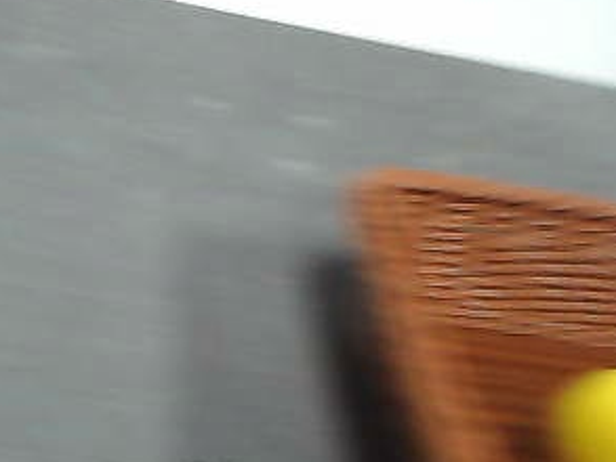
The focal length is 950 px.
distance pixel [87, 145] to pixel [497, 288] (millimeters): 215
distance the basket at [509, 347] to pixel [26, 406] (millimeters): 205
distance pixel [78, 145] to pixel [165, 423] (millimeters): 207
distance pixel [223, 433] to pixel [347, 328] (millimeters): 95
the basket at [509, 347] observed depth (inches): 16.1
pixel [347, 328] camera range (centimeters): 40.0
